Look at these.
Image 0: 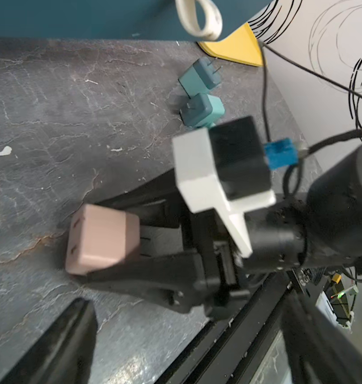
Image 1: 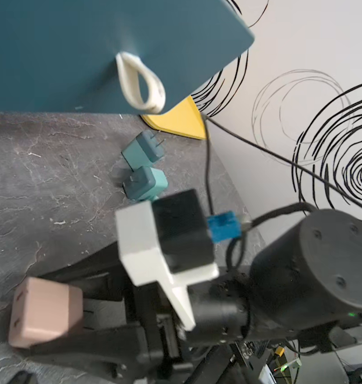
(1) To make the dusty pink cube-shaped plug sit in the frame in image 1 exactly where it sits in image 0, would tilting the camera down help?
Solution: yes
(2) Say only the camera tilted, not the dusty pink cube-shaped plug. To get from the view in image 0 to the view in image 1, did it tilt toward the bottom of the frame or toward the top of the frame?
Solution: toward the top of the frame
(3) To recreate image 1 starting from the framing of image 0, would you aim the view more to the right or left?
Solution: right
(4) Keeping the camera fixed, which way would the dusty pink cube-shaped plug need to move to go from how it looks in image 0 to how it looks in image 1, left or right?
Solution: left
